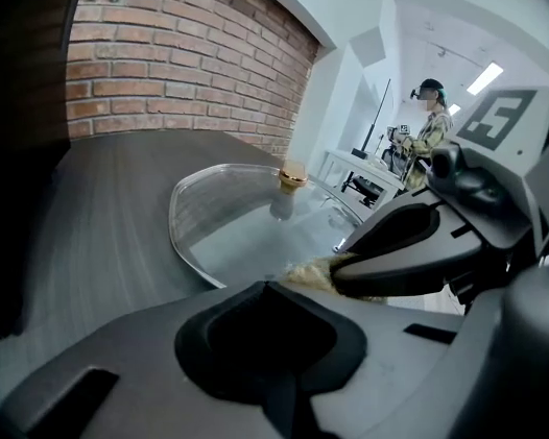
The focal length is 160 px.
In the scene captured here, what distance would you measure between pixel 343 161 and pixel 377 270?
45.75 inches

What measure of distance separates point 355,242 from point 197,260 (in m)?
0.136

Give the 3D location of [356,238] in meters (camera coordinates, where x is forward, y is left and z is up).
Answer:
(0.124, -0.068, -0.016)

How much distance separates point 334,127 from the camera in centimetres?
101.4

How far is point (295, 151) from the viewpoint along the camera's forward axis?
3.475ft

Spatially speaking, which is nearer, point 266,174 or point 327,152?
point 266,174

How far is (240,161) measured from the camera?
1.206 ft

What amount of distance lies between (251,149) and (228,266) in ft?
1.440

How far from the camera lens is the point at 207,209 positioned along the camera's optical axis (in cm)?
19.0

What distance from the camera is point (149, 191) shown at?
182 mm

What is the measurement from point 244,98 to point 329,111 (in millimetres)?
573

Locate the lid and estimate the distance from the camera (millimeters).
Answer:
(233, 215), 195 millimeters

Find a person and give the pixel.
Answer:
(432,127)

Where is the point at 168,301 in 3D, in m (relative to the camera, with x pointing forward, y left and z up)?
(0.098, 0.078, -0.064)

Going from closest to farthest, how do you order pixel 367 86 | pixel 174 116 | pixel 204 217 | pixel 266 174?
pixel 204 217
pixel 266 174
pixel 174 116
pixel 367 86

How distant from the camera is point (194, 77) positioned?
0.394 meters

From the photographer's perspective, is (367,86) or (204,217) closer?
(204,217)

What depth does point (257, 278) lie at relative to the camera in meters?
0.137

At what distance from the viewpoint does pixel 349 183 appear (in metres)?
1.608
